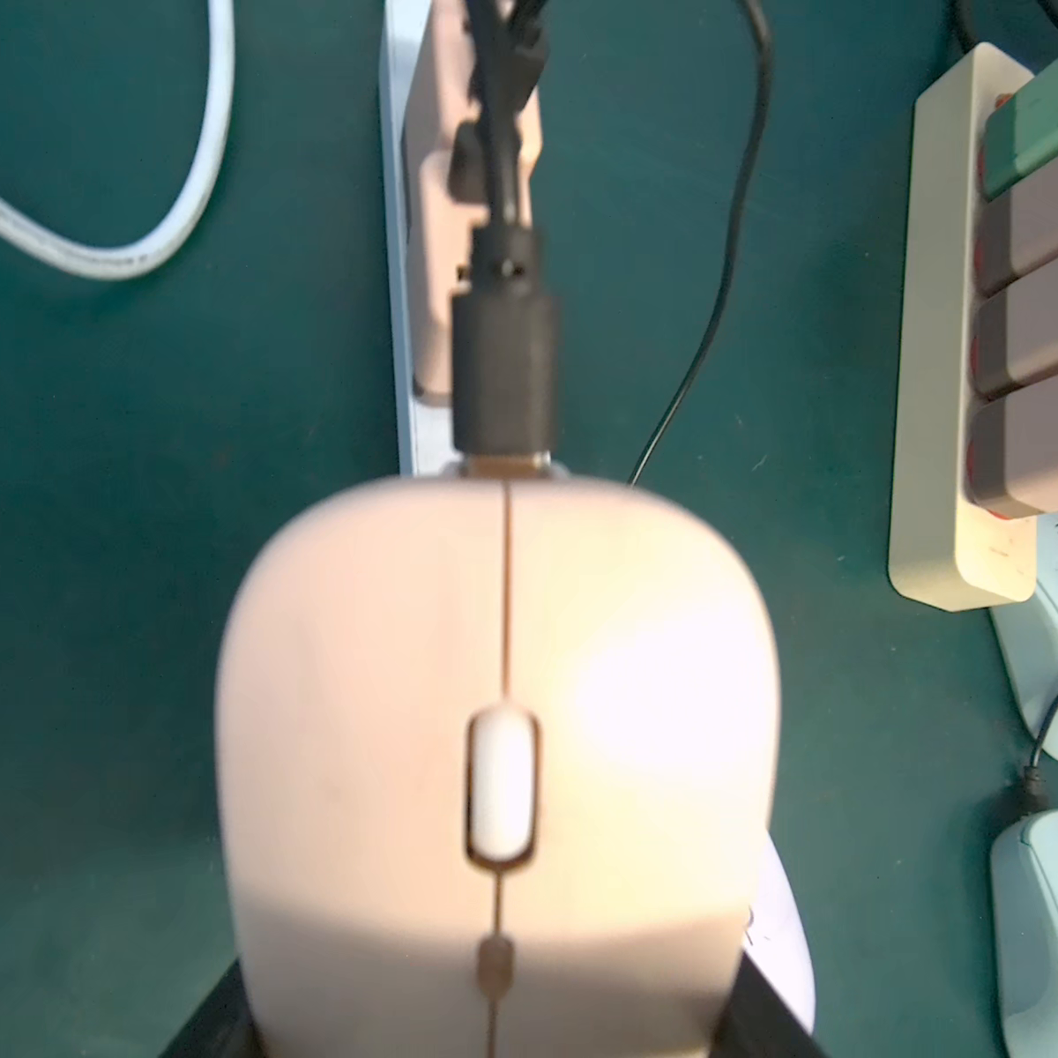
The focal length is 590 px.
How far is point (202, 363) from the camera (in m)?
0.181
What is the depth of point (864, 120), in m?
0.281
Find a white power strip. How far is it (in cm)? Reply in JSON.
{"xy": [962, 556], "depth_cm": 22.8}
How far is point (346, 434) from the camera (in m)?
0.191
